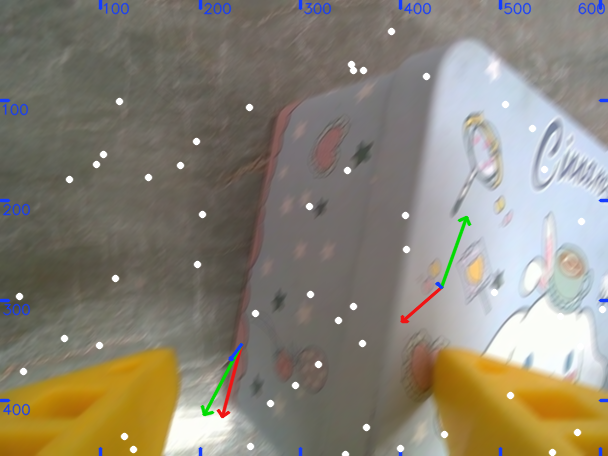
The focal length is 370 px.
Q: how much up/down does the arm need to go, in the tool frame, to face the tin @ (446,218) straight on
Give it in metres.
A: Up: 0.035 metres
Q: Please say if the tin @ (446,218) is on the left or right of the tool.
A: Right
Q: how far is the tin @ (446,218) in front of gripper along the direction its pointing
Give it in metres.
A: Roughly 0.013 metres
